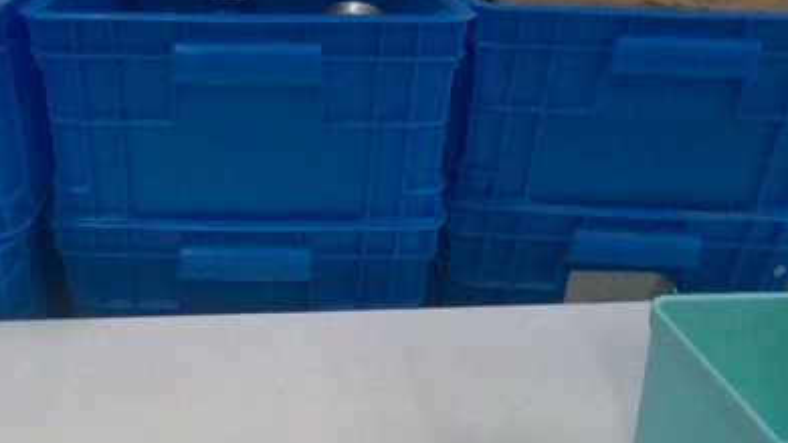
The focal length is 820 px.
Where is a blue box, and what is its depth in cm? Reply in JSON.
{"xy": [285, 110], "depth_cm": 59.0}
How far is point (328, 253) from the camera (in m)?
0.648
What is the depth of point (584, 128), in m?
0.640
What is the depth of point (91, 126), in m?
0.595
